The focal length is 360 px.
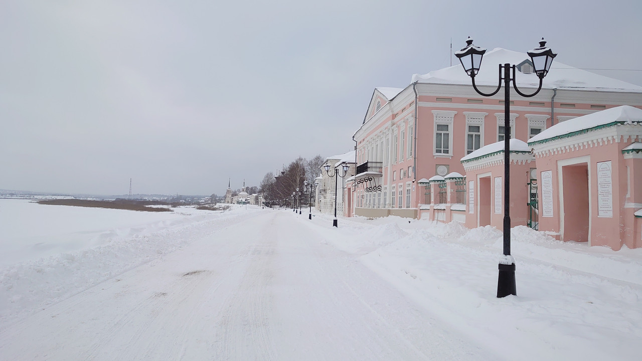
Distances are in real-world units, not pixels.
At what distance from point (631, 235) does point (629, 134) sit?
2.40 metres

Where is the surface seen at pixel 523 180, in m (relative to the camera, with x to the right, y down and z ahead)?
(7.50, -0.01, 13.45)

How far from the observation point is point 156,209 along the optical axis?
43.8m

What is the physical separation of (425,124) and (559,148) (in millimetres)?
17441

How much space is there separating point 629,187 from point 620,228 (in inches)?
40.2

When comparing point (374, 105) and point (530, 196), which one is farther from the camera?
point (374, 105)

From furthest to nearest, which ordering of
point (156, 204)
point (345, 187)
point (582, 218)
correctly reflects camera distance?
point (156, 204) → point (345, 187) → point (582, 218)

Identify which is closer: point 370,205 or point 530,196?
point 530,196

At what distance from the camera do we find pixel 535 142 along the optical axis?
1190 centimetres

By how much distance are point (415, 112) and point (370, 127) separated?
12.5 meters

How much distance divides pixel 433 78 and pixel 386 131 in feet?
25.8

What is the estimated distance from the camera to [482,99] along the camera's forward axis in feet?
92.5

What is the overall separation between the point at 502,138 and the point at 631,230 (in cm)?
2209

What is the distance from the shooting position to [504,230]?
6250 mm

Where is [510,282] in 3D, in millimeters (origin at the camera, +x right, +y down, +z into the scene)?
(3102, 1660, 5945)

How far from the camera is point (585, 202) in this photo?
11039 mm

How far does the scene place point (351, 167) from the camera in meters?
58.6

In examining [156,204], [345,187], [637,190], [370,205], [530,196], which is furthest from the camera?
[156,204]

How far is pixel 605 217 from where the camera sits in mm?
9242

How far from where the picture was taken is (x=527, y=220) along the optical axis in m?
13.7

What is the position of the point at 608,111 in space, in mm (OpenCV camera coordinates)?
(7424, -1783, 9406)

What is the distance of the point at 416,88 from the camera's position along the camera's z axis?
90.8 feet

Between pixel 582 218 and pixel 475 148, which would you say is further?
pixel 475 148
